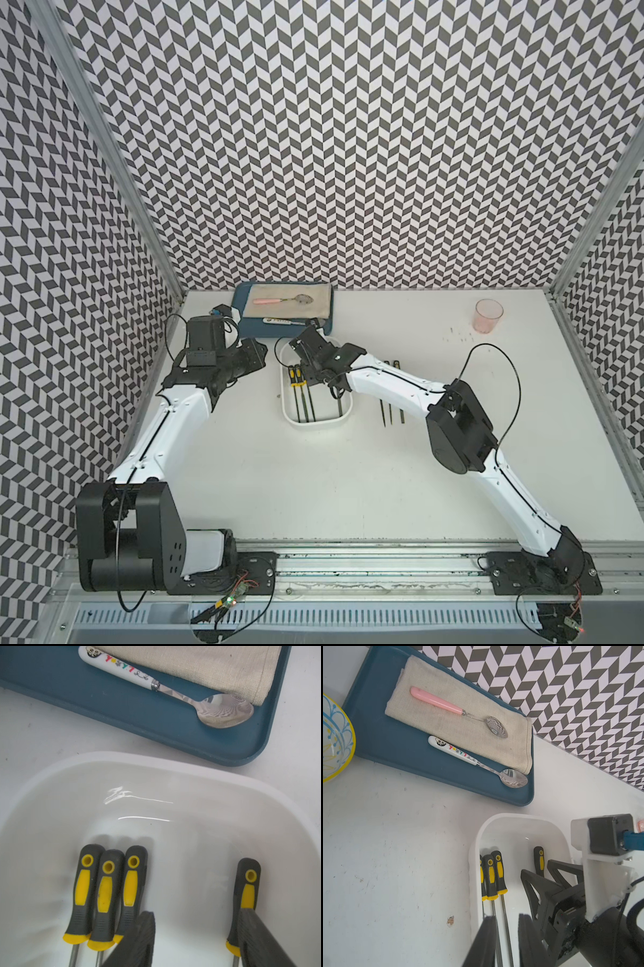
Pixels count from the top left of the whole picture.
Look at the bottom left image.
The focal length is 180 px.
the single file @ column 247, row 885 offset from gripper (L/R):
4 centimeters to the right.
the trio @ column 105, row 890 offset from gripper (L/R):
6 centimeters to the left.
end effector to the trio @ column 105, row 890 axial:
3 centimeters.
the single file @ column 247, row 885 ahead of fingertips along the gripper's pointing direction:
3 centimeters.
